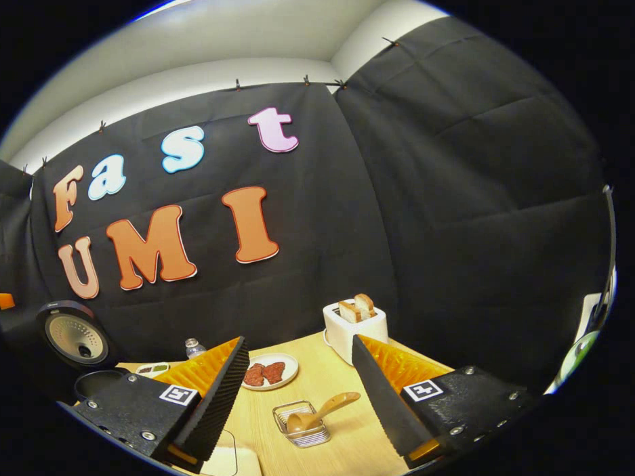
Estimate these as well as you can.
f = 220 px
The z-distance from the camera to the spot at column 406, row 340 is 0.849 meters.
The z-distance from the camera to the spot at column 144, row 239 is 0.625 meters.
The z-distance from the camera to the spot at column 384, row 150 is 0.848 meters.
